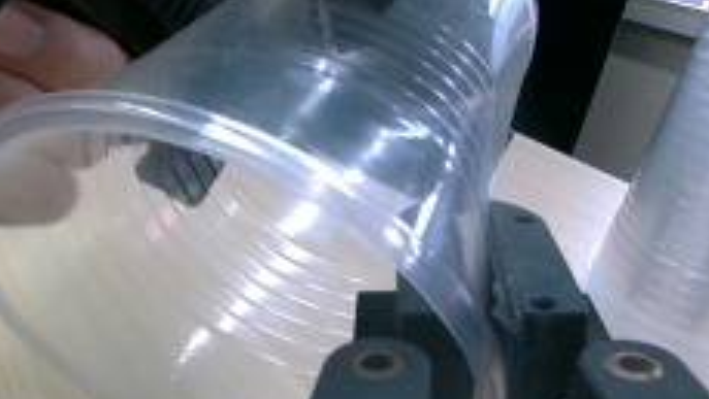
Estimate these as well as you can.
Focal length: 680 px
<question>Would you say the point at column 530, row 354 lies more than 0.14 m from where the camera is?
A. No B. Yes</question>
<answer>A</answer>
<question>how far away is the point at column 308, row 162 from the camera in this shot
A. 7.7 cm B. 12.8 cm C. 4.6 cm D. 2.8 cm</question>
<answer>A</answer>
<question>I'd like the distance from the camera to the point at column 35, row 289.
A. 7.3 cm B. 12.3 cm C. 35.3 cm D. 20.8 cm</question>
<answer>B</answer>
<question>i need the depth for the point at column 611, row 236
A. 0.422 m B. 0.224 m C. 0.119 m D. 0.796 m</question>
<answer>B</answer>
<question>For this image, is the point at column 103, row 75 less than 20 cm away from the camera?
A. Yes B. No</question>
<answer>A</answer>
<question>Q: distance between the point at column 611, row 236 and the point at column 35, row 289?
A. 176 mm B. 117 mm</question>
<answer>A</answer>
